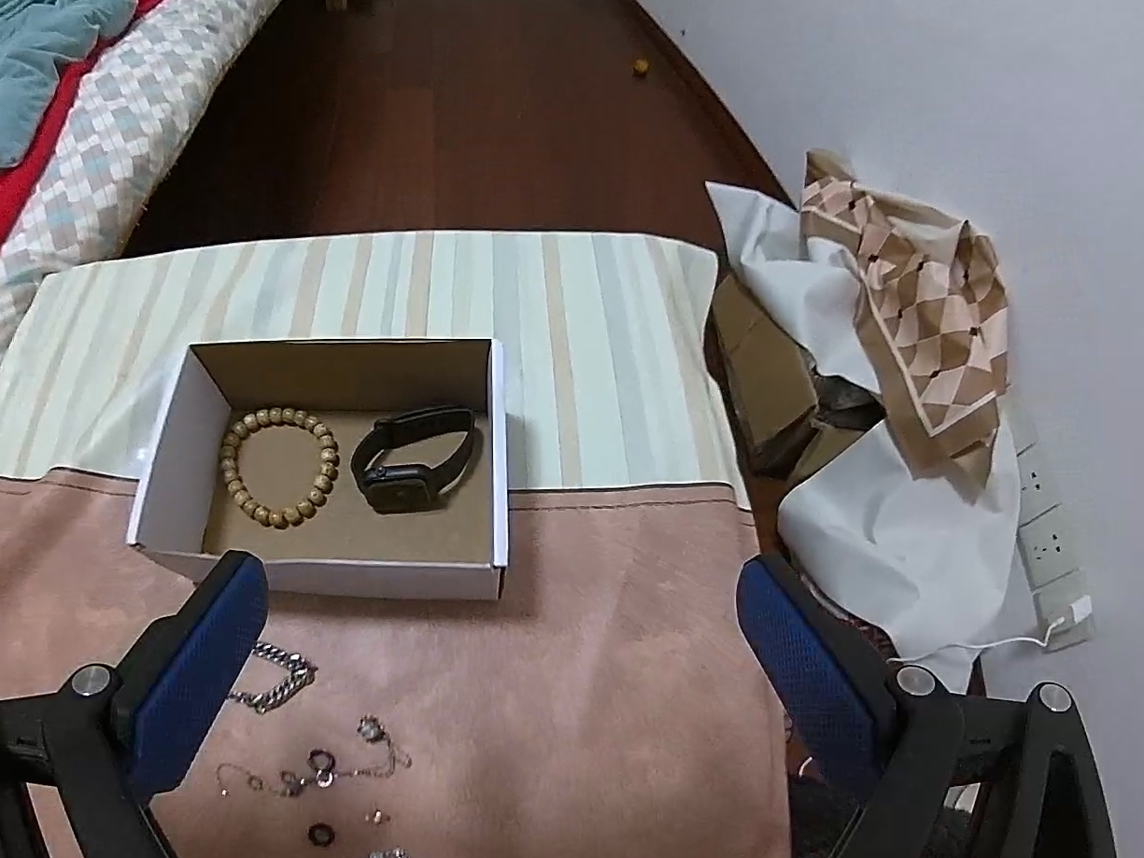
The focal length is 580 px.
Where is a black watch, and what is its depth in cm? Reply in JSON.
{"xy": [409, 485], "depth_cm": 30.0}
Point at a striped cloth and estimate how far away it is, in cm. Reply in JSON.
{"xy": [611, 397], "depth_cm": 36.0}
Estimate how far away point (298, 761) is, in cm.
23.7
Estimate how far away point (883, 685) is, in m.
0.06
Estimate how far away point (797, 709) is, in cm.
7.5
